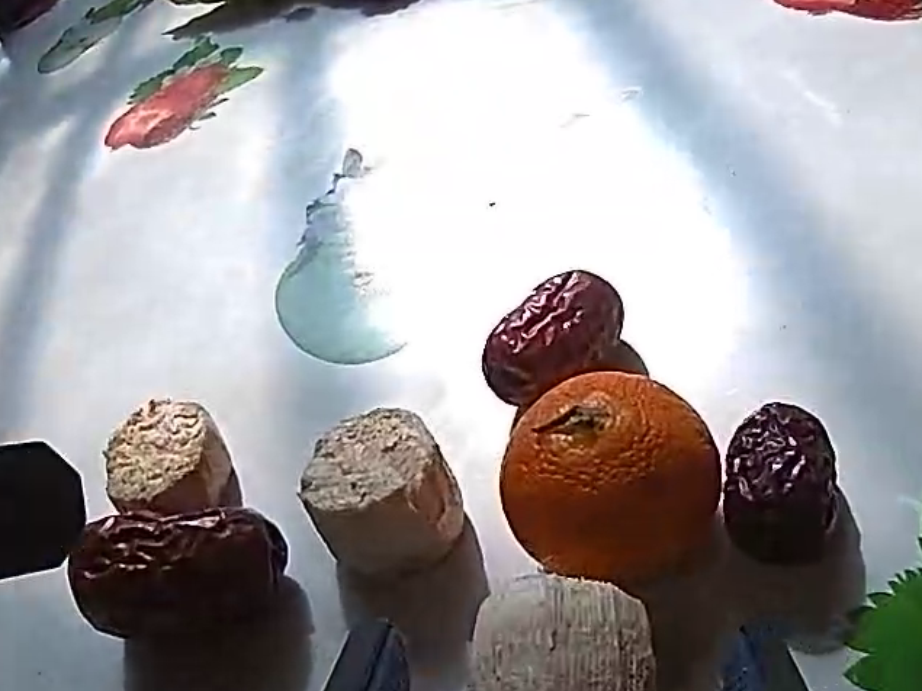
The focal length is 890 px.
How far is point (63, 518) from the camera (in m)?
0.115
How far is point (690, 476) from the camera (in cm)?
13.4
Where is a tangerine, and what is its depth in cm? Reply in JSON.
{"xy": [609, 472], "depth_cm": 13.2}
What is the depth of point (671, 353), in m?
0.178
